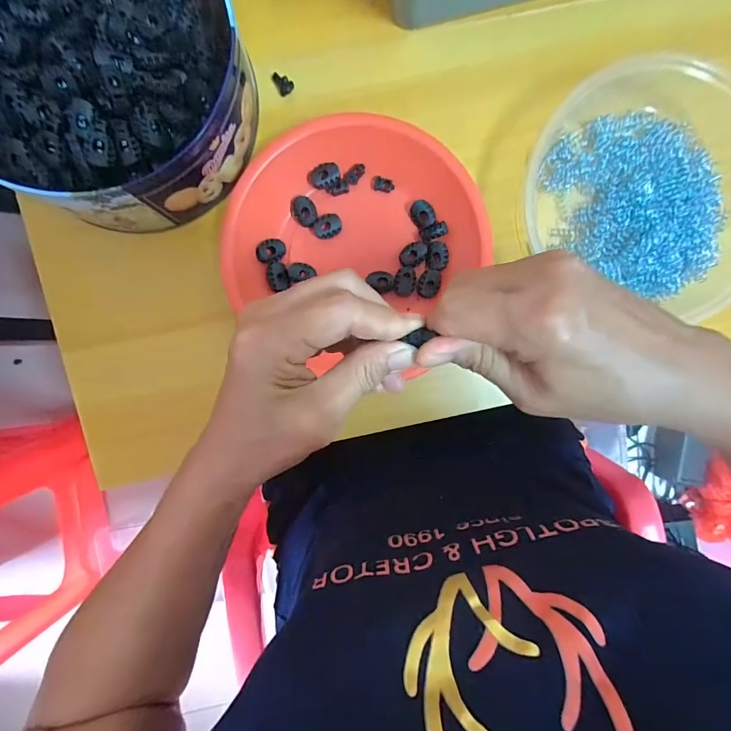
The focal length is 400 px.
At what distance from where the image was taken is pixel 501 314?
16.7 cm

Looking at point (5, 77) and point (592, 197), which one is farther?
point (592, 197)

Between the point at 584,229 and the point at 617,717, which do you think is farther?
the point at 584,229

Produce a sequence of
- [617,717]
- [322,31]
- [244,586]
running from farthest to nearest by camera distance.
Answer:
[244,586] → [322,31] → [617,717]

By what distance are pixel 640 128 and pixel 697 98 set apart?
4.4cm

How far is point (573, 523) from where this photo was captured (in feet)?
0.72

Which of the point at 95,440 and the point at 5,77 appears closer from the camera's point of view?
the point at 5,77

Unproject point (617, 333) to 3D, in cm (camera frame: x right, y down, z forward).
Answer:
(10.6, -1.4, 16.6)

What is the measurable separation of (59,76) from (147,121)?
5.2 cm

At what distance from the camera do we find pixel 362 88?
31.3 cm

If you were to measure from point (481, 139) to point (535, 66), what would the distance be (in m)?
0.06

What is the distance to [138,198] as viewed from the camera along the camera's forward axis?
25.6 cm

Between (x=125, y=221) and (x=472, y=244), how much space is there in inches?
9.99

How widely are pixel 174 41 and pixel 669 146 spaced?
0.37m

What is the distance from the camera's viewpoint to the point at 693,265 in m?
0.31

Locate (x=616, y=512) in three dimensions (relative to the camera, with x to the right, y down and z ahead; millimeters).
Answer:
(255, 149, 402)

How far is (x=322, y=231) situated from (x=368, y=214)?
0.04 metres

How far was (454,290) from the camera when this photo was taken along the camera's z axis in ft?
0.60

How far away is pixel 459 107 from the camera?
0.32 metres

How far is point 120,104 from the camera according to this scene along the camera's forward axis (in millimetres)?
248

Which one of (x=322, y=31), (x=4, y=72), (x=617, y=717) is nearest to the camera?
(x=617, y=717)

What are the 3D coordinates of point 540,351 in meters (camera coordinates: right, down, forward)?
(0.073, -0.006, 0.165)

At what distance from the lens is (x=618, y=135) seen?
311 mm
